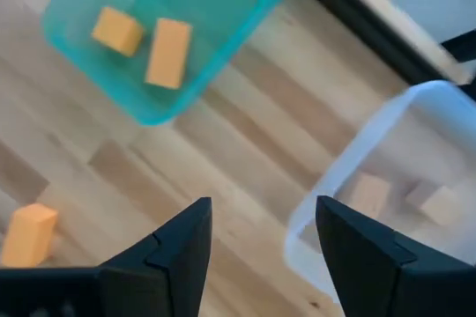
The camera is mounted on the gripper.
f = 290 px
Someone behind the camera is looking at the pale wooden block at (431, 197). Which way should they turn their head to see the orange block at (33, 218), right or left? Format: JSON Answer: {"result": "left"}
Sweeping a sheet leftward across the whole view, which ends up covered first: the pale wooden block at (431, 197) or the orange block at (33, 218)? Format: JSON Answer: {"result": "the pale wooden block"}
If we cropped this photo down to only its left half, would the plain wood block at (372, 188) still be in it? Format: JSON Answer: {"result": "no"}
